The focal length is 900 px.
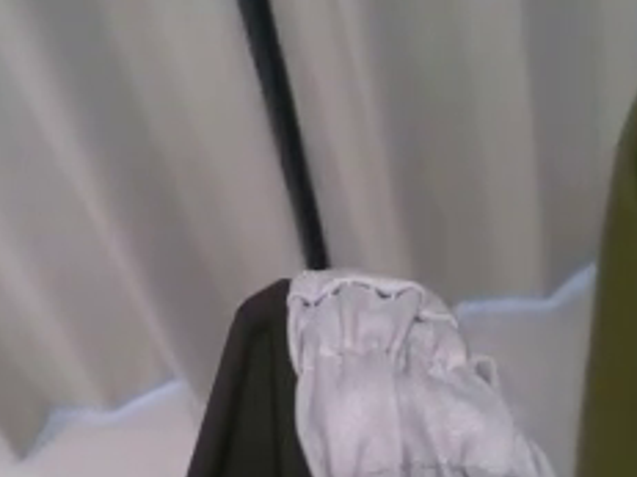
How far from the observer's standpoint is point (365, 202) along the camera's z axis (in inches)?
56.68

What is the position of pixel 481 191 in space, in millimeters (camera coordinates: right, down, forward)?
(259, -72, 1496)

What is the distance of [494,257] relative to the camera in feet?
5.223

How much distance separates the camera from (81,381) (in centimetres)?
163.1

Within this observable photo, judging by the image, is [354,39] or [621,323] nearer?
[621,323]

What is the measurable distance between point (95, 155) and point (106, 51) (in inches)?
6.23

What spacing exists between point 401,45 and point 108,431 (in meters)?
0.866

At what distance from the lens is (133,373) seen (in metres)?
1.650

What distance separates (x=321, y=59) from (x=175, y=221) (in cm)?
37.0

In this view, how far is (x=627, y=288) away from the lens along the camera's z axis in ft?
1.887

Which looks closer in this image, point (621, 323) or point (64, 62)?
point (621, 323)

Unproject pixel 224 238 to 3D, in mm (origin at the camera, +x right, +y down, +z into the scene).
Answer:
(-160, 2, 1513)

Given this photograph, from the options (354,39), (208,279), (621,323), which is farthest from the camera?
(208,279)

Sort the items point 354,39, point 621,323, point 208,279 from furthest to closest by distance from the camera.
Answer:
point 208,279 → point 354,39 → point 621,323

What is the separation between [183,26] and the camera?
49.80 inches

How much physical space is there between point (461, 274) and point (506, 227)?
0.116 meters

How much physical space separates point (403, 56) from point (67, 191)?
549 mm

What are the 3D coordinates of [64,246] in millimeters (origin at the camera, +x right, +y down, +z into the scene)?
(-418, 14, 1448)

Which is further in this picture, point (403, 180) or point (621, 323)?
point (403, 180)

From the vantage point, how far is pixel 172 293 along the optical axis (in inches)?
59.96

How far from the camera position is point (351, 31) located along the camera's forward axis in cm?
124.2

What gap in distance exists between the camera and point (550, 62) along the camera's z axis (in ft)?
4.467

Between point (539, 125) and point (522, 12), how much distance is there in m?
0.198
